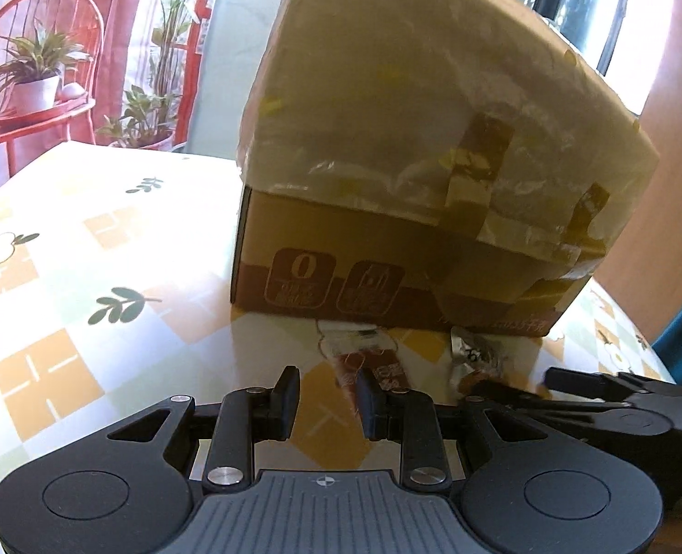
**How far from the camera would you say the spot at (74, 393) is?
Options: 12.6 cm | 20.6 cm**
12.6 cm

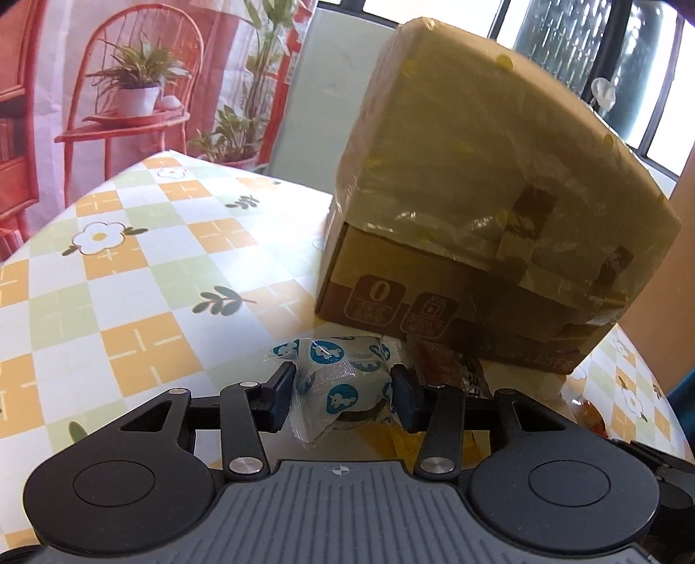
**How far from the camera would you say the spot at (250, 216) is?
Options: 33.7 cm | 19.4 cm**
33.7 cm

